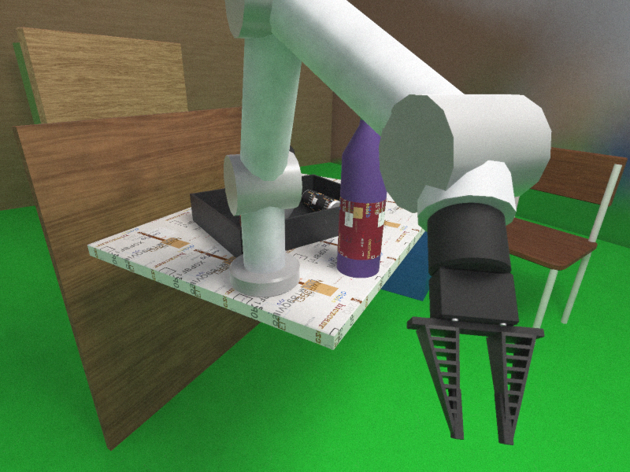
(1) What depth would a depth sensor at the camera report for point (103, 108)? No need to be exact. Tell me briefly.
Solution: About 183 centimetres from the camera.
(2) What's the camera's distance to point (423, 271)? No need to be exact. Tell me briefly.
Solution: Approximately 199 centimetres.
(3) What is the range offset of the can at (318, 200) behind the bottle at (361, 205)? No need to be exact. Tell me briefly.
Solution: 36 centimetres.
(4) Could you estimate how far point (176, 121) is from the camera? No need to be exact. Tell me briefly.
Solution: The depth is 116 centimetres.
